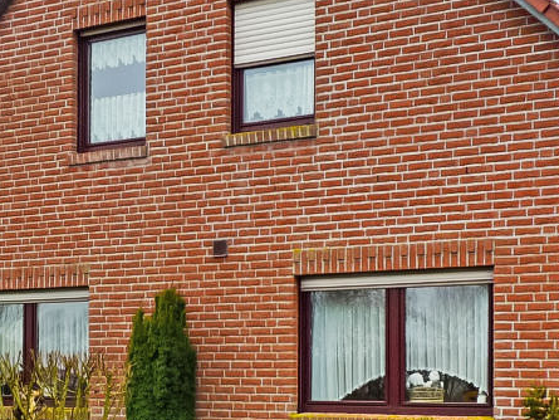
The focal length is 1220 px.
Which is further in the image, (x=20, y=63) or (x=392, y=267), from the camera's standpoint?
(x=20, y=63)

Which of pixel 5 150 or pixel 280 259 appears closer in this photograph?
pixel 280 259

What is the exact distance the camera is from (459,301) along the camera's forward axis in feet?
42.3

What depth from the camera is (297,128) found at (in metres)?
13.8

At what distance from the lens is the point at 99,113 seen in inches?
621

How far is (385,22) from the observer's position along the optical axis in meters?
13.4

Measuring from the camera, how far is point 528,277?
40.4ft

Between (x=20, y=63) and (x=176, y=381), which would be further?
(x=20, y=63)

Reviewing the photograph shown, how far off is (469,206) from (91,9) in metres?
5.94

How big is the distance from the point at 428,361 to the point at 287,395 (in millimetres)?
1691

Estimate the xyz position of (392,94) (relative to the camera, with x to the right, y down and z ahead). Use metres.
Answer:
(1.22, -1.25, 13.29)

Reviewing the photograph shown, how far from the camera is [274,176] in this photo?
1399 cm

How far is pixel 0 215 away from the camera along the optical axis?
53.6ft

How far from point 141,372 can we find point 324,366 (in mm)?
2109

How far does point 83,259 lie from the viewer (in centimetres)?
1542

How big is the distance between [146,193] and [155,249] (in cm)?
72

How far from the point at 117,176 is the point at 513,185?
5.17m

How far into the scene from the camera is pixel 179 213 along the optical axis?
1465 cm

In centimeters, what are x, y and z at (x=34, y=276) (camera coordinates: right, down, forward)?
(-322, 87, 1583)

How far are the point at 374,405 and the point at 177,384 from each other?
2.29 metres

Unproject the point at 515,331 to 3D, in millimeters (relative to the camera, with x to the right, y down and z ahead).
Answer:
(2338, 1202, 12329)
